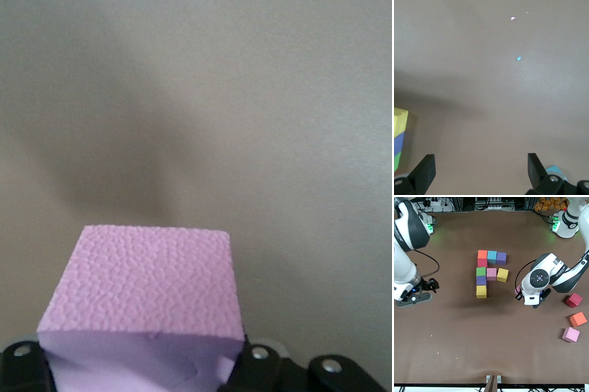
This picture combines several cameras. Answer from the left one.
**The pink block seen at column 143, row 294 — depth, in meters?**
approx. 0.122 m

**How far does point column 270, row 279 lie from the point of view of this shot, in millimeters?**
approx. 274 mm

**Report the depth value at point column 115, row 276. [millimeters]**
approx. 129 mm

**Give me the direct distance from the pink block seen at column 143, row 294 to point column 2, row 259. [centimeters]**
approx. 22.0 cm

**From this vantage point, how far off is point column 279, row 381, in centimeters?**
approx. 10.7 cm

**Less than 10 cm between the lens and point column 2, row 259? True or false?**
false

